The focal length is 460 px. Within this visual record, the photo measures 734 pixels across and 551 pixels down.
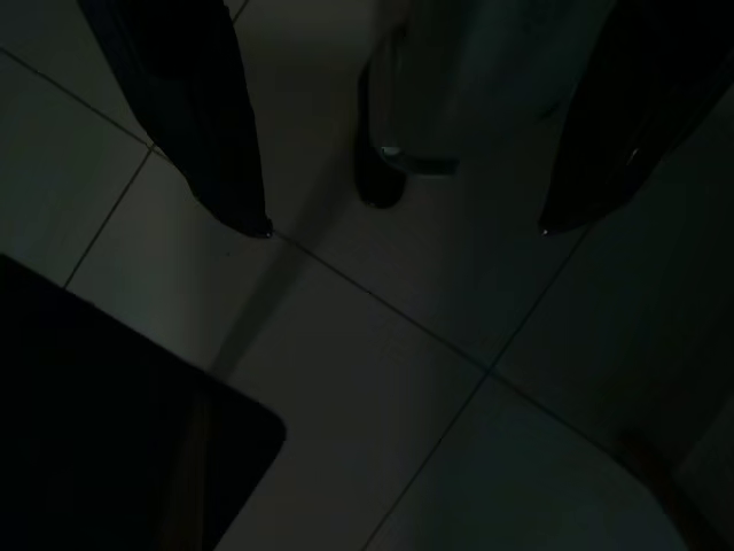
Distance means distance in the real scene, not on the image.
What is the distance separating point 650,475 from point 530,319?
28.4 cm

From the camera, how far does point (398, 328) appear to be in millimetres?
683

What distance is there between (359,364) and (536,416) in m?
0.298

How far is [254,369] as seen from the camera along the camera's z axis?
2.225 ft

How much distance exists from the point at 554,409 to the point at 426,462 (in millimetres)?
222

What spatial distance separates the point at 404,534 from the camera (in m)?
0.739

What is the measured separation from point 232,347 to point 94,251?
236 millimetres

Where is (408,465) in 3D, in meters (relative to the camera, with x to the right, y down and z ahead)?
(0.066, 0.289, 0.719)

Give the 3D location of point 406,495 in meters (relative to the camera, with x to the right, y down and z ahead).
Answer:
(0.063, 0.341, 0.728)

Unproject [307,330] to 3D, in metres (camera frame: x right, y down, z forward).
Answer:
(-0.088, 0.069, 0.674)

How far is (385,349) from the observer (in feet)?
2.254

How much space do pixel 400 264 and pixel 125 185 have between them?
0.405 m

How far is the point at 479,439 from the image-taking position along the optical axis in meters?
0.721

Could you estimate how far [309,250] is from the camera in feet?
2.156

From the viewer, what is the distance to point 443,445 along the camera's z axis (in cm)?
71.8

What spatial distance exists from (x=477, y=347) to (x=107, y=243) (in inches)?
22.19

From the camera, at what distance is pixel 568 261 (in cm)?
69.2

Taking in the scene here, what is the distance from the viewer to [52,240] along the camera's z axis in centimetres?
63.3
